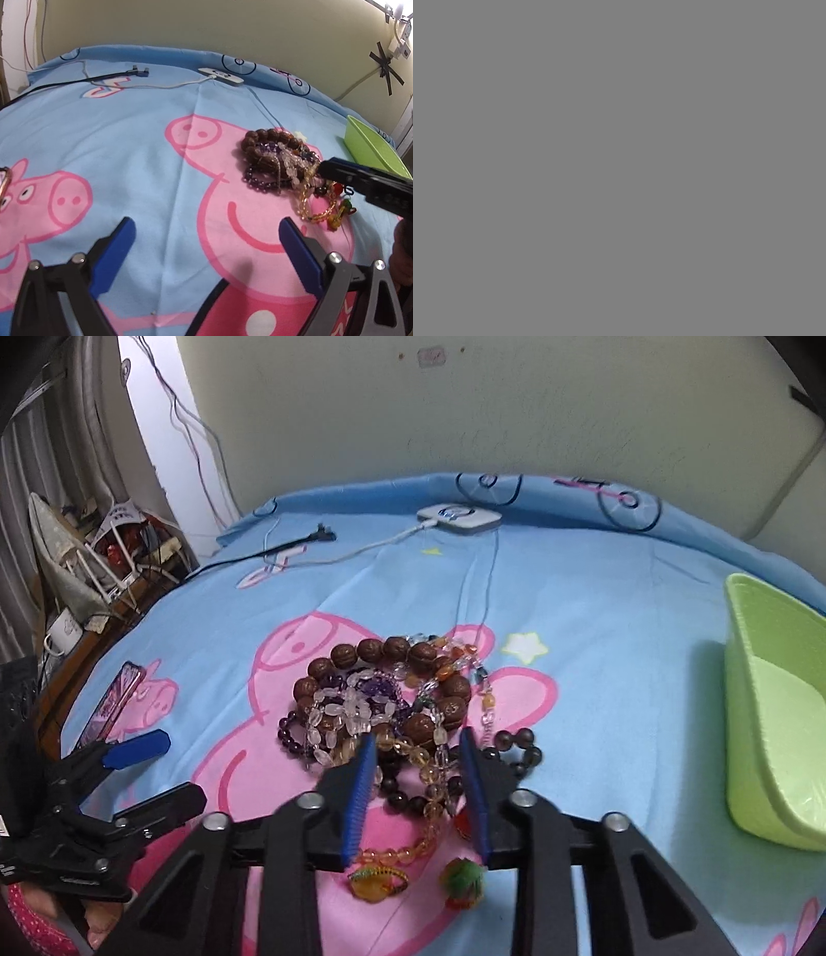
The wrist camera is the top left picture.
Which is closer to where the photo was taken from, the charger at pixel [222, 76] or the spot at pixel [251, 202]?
spot at pixel [251, 202]
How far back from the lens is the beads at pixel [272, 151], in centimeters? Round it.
19
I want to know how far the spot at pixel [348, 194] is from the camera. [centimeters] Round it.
19
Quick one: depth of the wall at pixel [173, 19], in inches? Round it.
12
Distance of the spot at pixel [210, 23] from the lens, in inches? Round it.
12
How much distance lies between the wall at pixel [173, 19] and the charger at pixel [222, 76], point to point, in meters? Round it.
0.18
